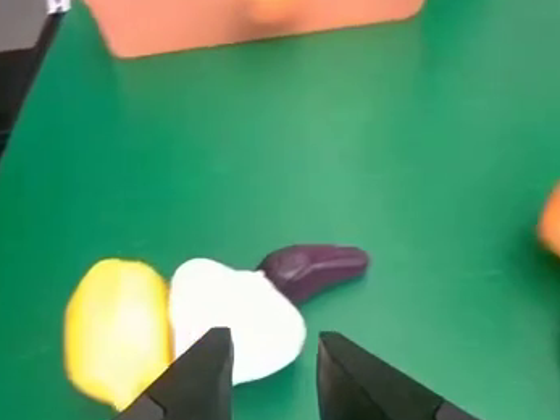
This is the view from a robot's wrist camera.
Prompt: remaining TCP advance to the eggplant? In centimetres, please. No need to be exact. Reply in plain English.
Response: Only counting the approach direction, the eggplant is forward of the fingertip plane by 14 cm.

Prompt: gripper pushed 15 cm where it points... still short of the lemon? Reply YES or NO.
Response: NO

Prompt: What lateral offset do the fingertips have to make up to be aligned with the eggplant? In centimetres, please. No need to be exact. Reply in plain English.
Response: For the fingers to line up with the eggplant, the hand should shift 3 cm to the right.

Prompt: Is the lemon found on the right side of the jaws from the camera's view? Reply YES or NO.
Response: NO

